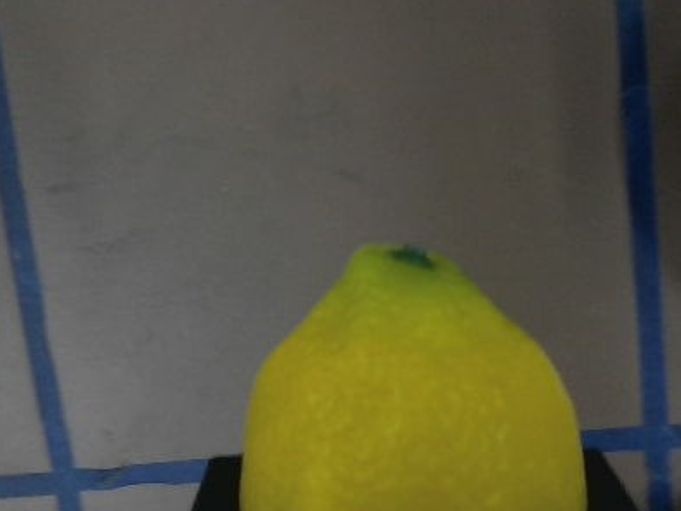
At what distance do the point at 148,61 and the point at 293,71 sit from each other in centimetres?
5.5

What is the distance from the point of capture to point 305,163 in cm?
30.3

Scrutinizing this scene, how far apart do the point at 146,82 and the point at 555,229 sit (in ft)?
0.538

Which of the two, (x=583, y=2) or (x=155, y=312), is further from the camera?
(x=155, y=312)

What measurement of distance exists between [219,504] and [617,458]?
233mm

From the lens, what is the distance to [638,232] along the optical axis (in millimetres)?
304

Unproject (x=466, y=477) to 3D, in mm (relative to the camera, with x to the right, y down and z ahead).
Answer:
(18, 32, 119)

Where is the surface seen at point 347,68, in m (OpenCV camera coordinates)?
(0.003, -0.069, 0.294)

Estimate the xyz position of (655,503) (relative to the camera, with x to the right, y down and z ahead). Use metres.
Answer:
(0.127, 0.099, 0.329)

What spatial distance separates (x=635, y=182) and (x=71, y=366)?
23.1cm

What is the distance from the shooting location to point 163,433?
13.01 inches

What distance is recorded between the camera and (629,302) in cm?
31.1

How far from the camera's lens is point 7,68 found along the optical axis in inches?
11.77

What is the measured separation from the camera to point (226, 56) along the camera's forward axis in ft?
0.968

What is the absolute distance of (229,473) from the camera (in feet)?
0.483

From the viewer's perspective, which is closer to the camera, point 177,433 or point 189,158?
point 189,158

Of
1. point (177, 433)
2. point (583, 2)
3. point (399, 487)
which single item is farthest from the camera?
point (177, 433)

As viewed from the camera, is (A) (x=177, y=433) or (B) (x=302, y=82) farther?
(A) (x=177, y=433)

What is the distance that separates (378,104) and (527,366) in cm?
18.0

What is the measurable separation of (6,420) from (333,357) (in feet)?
0.820

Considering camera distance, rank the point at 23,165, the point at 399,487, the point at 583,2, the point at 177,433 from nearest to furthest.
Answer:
the point at 399,487 → the point at 583,2 → the point at 23,165 → the point at 177,433

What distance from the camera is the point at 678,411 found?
320 millimetres

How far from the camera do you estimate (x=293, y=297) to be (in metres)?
0.315
